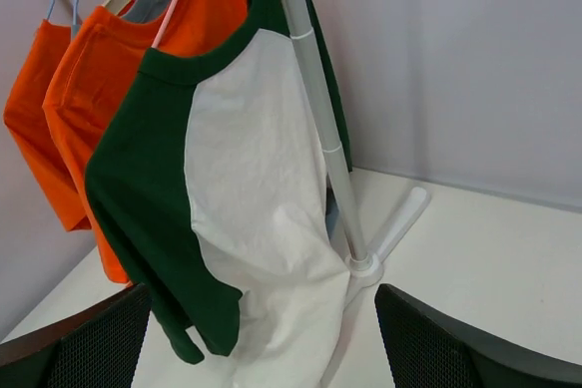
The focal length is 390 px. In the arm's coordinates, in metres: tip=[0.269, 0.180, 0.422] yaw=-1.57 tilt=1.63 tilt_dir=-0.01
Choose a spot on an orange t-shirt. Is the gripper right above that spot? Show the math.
Orange t-shirt: pixel (97, 70)
Where the gripper would land: below the picture
Gap right in the picture ≈ -0.180 m
Gap up in the picture ≈ 0.306 m
Picture right, in the arm's axes = (cos(yaw), sin(yaw)) = (cos(-1.57), sin(-1.57)) = (0.001, -1.000)
Picture up, in the arm's axes = (-sin(yaw), cos(yaw)) = (1.000, 0.001)
Move = gap right × picture right + gap up × picture up = -0.180 × (0.001, -1.000) + 0.306 × (1.000, 0.001) = (0.306, 0.180) m
Goal = tip + move = (0.269, 0.180) + (0.306, 0.180) = (0.575, 0.360) m
Distance to move = √(0.306² + 0.180²) = 0.355 m
Lined up (within 0.02 m)? 0.355 ≥ 0.02, so no
